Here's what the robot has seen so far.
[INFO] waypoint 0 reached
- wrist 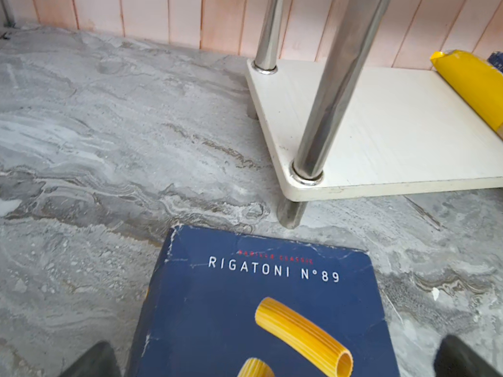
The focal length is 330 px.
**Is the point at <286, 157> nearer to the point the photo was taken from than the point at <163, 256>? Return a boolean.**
false

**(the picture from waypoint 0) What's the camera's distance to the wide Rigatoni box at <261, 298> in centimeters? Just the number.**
20.1

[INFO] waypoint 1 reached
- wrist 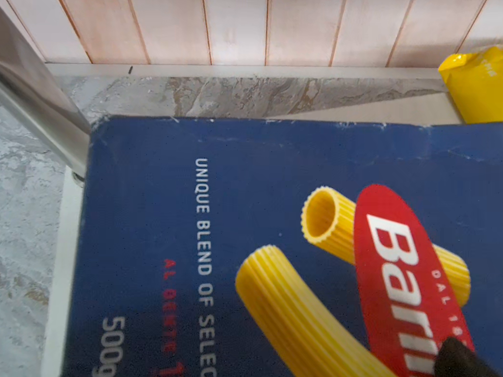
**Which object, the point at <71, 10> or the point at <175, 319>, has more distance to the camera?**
point at <71, 10>

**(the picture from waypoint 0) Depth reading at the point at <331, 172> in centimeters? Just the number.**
28.1

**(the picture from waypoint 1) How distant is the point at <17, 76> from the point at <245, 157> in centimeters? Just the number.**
11.2

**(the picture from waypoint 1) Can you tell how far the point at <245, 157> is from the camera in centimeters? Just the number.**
10.8

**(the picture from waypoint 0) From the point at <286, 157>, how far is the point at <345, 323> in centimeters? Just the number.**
13.4

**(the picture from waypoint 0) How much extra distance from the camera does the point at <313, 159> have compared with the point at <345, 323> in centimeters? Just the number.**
5.6

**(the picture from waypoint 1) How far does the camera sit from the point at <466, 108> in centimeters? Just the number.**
22.9

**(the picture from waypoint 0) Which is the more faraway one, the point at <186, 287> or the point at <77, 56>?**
point at <77, 56>

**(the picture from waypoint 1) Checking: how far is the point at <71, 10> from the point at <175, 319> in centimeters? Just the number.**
35.6

